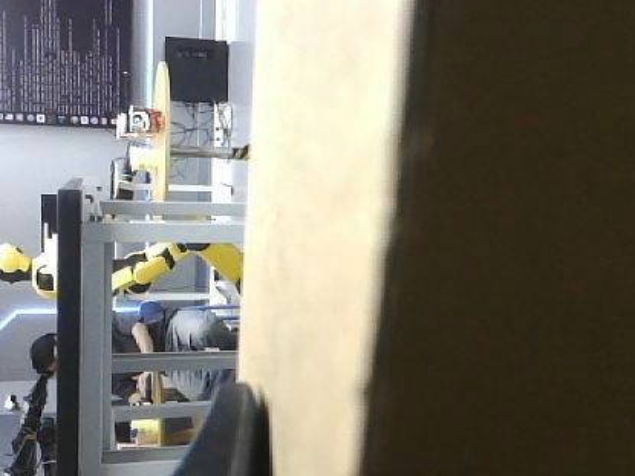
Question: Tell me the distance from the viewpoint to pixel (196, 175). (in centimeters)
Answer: About 380.1 centimeters

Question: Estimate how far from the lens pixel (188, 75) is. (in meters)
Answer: About 3.902 meters

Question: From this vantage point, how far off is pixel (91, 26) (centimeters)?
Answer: About 406.3 centimeters

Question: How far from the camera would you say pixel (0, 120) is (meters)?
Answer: About 4.033 meters

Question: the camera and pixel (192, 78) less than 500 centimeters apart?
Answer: Yes

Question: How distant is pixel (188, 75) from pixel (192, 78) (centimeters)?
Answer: About 2.2 centimeters

